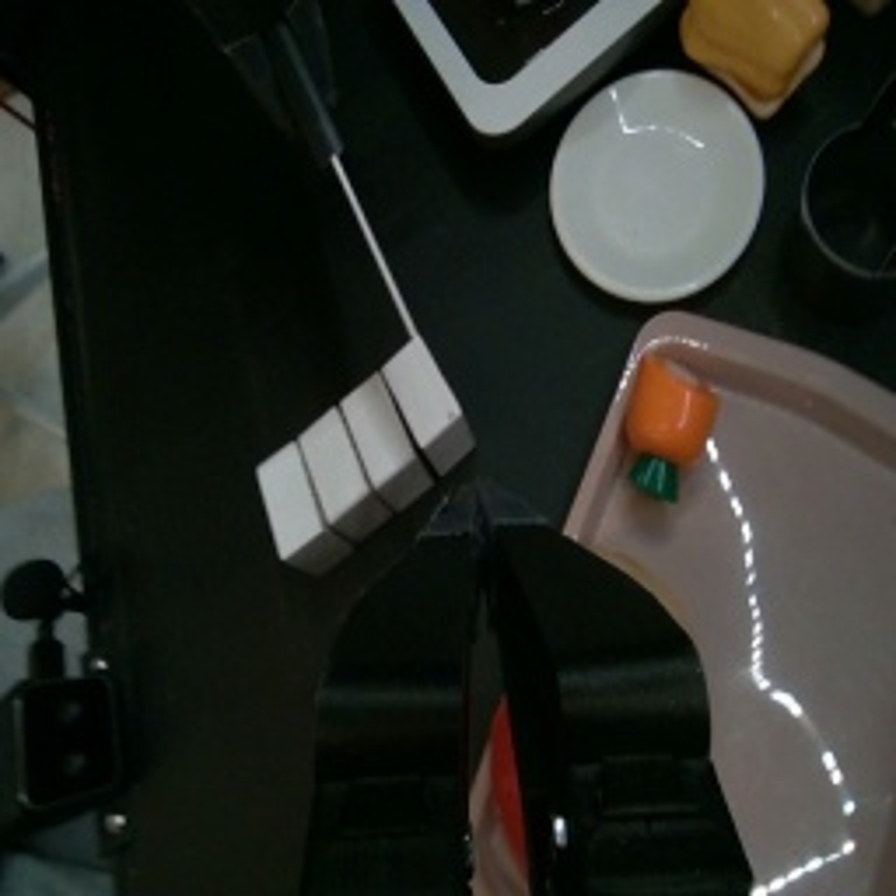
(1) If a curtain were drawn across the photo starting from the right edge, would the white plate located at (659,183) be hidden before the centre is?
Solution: yes
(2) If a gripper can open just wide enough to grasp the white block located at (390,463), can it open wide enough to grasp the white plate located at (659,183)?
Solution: no
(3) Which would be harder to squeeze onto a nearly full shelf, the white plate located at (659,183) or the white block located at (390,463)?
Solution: the white plate
